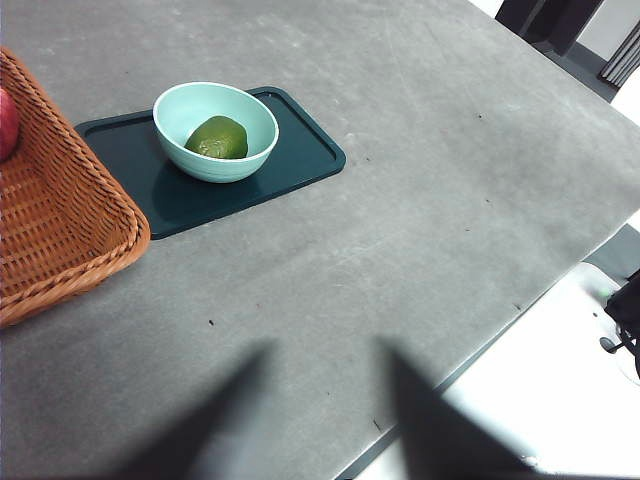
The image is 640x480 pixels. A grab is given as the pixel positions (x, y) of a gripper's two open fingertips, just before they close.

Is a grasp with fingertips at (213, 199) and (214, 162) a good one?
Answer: Yes

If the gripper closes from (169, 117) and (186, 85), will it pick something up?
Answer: No

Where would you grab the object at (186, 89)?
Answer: [[245, 147], [282, 153]]

